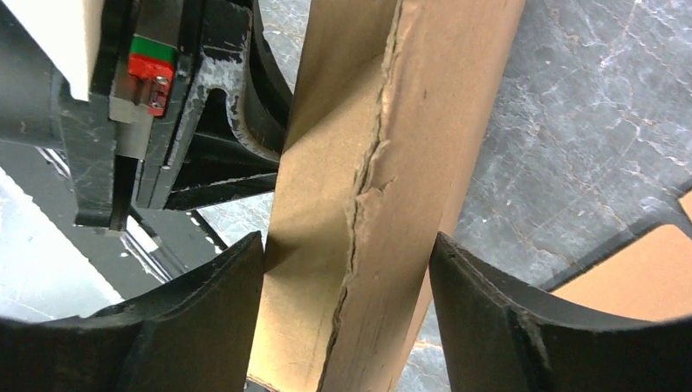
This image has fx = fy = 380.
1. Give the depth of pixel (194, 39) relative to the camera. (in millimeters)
approx. 78 millimeters
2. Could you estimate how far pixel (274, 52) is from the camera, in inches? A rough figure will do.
approx. 12 inches
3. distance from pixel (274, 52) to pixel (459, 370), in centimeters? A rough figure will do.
approx. 26 centimeters
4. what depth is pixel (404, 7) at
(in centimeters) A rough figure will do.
approx. 9 centimeters
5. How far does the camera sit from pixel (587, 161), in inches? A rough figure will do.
approx. 11 inches
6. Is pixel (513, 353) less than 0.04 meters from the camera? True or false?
false
